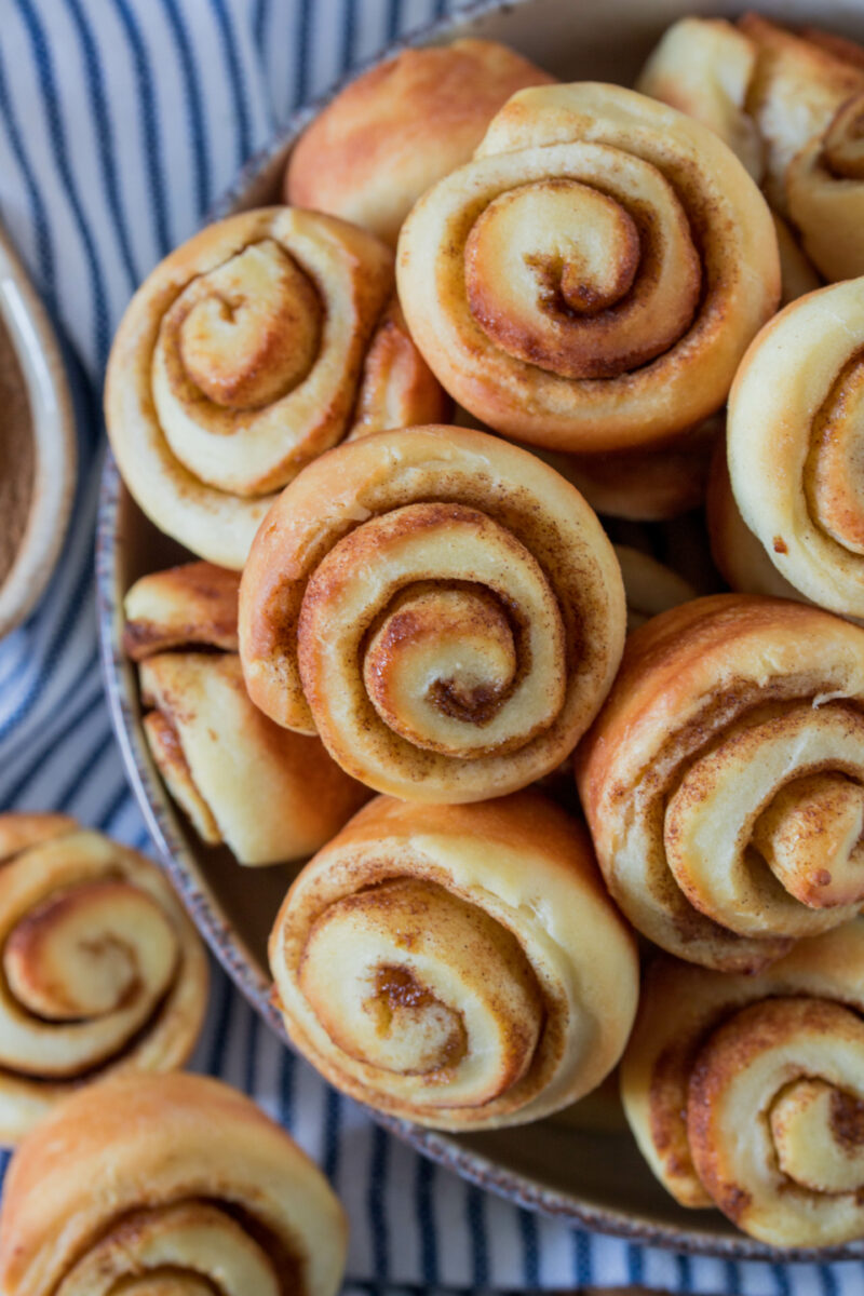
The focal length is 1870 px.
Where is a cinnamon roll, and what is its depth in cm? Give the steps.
Pixel: (432, 611)
Edge pixels: (255, 542), (610, 682)
Apparent size = sqrt((610 - 255)**2 + (682 - 542)**2) = 382 px
Actual size ~ 6.3 cm
Distance = focal length * actual size / apparent size = 1870 * 6.3 / 382 = 30.8 cm
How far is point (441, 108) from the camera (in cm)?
37.4
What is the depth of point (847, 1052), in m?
0.330
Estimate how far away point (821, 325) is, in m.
0.305
